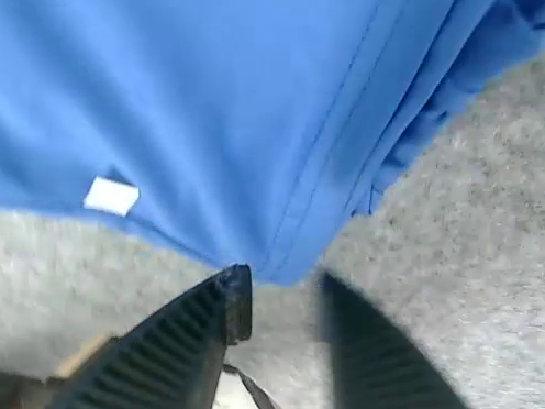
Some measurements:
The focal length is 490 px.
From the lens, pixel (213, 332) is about 111 millimeters away.
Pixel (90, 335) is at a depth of 251 millimeters.
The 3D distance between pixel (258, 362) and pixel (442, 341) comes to 88 millimeters.
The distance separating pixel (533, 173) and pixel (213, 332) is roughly 124 millimeters.
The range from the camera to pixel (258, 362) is 246 millimeters.
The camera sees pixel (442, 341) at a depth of 224 millimeters.
